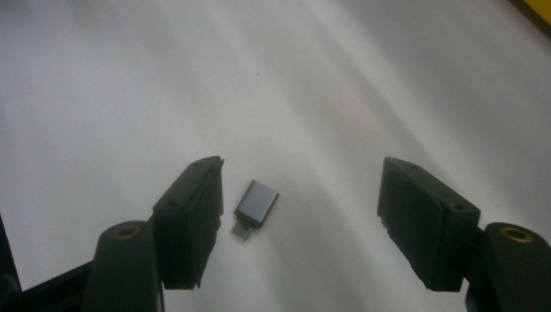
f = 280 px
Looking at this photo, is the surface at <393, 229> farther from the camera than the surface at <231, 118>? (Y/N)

N.

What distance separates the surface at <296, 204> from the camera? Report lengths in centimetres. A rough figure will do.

14 cm.

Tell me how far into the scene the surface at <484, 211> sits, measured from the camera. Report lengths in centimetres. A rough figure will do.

14 cm.

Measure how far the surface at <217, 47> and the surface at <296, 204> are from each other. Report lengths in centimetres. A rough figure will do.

10 cm.

